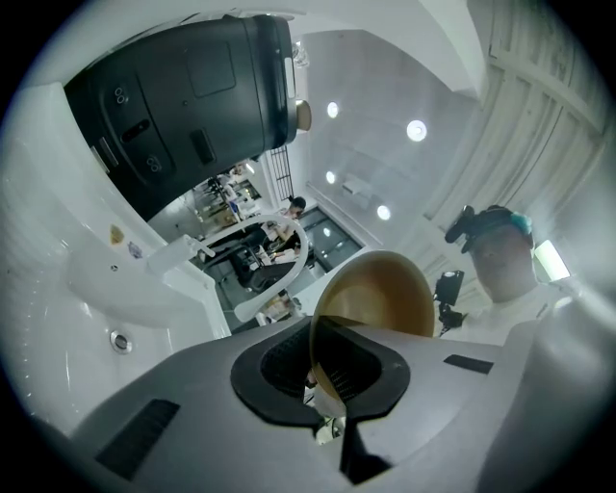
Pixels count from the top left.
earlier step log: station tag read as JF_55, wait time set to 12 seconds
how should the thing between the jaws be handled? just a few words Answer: grip lightly so it doesn't crush
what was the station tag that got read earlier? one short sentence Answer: the station tag was JF_55.
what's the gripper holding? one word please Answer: cup
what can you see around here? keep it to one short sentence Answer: there's a tan cup, a white basin with a drain, a big dark machine, ceiling lights and a few people.
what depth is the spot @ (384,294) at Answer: 136 millimetres
